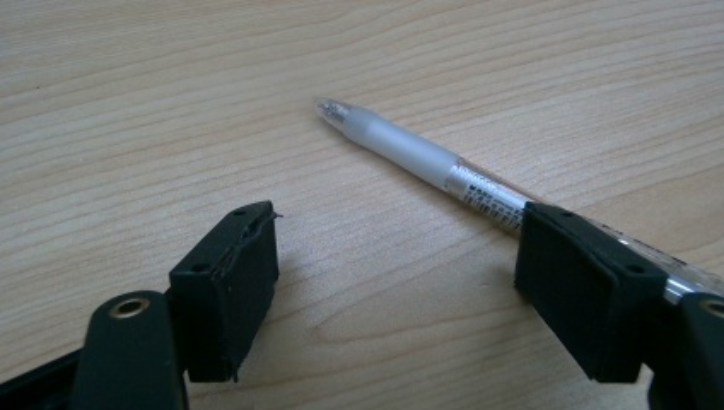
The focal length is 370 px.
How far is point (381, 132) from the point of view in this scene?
0.12 m

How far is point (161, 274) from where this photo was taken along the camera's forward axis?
4.28 inches

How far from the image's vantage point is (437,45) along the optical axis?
6.18 inches

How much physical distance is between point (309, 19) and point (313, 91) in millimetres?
45

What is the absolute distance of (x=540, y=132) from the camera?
0.440 ft

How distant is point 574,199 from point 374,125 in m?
0.07

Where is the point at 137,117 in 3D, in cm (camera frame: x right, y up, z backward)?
(-8.4, 3.3, -13.7)

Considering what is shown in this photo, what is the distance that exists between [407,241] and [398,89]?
0.209ft

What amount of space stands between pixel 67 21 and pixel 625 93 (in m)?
0.24

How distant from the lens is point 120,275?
109 mm

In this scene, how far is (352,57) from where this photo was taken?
153 mm

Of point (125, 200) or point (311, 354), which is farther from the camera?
point (125, 200)

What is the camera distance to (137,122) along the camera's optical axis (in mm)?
136

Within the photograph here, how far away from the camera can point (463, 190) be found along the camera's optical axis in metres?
0.11

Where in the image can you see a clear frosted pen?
(410, 152)

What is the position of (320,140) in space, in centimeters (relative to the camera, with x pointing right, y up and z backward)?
(-1.5, 2.3, -13.2)

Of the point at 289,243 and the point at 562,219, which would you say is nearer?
the point at 562,219

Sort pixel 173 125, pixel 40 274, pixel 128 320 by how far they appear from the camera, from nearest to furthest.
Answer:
pixel 128 320, pixel 40 274, pixel 173 125
